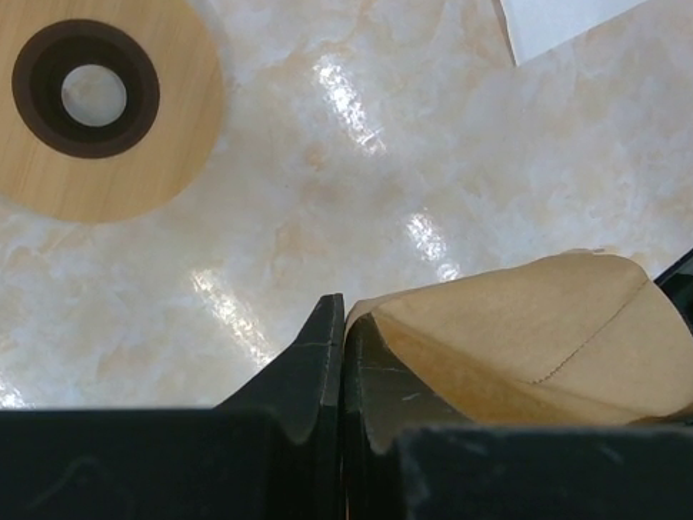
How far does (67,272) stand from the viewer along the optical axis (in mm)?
279

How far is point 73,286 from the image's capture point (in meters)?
0.28

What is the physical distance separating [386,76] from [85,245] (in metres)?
0.18

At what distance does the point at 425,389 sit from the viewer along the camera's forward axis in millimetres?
88

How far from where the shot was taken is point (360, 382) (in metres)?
0.09

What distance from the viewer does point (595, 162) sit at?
14.45 inches

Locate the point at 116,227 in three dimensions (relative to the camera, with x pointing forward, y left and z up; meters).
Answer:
(0.282, 0.118, 0.016)

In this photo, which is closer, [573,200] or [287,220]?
[287,220]

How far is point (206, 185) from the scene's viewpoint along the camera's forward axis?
0.960 feet

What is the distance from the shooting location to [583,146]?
36.2 centimetres

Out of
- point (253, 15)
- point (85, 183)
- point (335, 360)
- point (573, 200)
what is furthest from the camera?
point (573, 200)

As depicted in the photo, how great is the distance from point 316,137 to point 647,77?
23.3cm

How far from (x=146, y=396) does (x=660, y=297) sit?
0.833 feet

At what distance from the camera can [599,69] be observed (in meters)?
0.36

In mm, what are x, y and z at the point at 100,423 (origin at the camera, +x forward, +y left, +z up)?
(34, 15, -10)

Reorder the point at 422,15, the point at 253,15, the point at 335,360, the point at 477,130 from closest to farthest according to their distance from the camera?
the point at 335,360
the point at 253,15
the point at 422,15
the point at 477,130

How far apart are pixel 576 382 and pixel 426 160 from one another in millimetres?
202

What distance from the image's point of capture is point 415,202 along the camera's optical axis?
33.2 cm

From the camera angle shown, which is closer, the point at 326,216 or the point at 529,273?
the point at 529,273

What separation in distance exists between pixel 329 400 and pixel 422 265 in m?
0.26

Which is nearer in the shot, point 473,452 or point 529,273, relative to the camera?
point 473,452

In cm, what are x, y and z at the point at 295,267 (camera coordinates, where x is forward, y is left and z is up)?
(31.6, 2.9, -0.4)

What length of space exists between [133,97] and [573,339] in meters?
0.22
